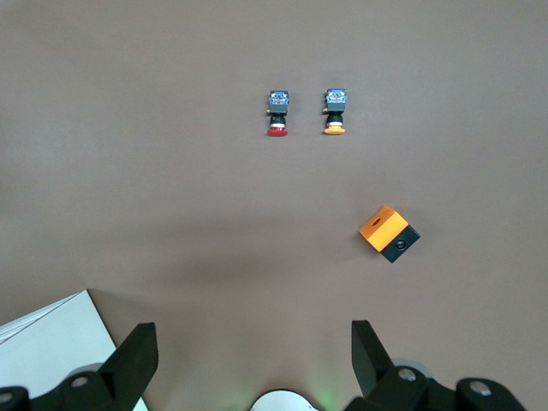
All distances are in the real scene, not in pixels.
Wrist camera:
<question>Estimate the distance that separates the spot at pixel (308,381) and the spot at pixel (2,179). A rough figure will do. Tell me briefly.</question>
<answer>Just about 774 mm.</answer>
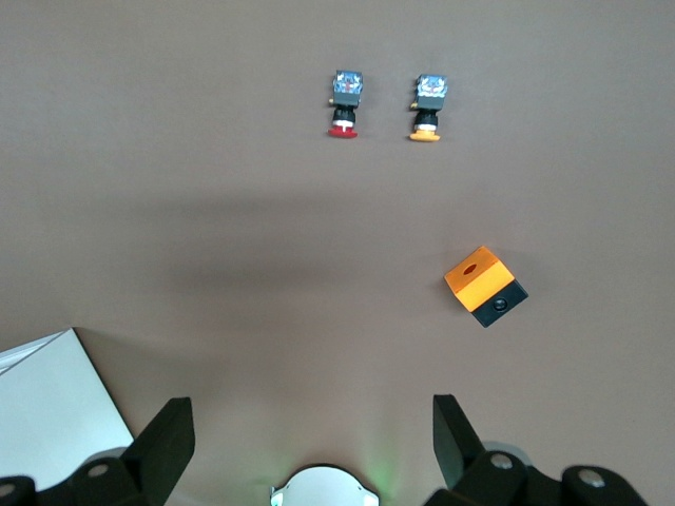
<question>Estimate the distance that separates the spot at pixel (555,195) and the spot at pixel (448,369). A rough figure will do. Tell me briefly.</question>
<answer>Just about 304 mm.</answer>
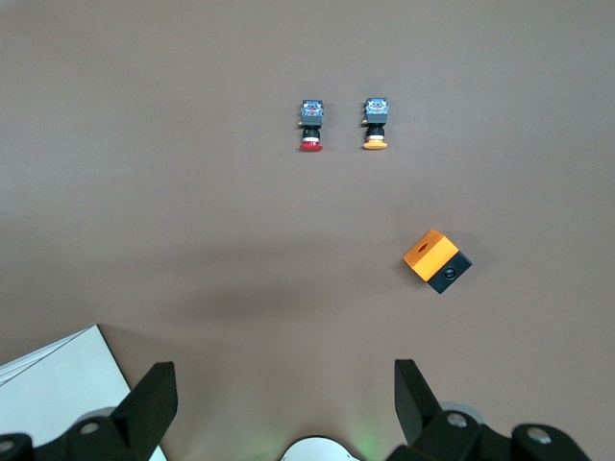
<question>Estimate the distance that separates the spot at pixel (375,375) and the spot at pixel (293,255). A rough figure will do. Tell me briefly.</question>
<answer>Just about 276 mm.</answer>
